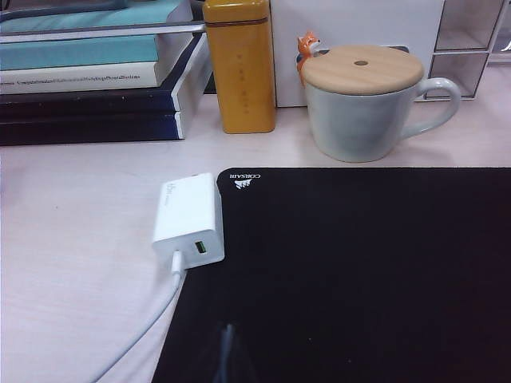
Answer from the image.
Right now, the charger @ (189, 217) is 16 centimetres from the gripper tips.
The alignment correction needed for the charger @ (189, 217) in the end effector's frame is 4 centimetres to the left and 7 centimetres down.
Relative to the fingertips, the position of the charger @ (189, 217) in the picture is higher.
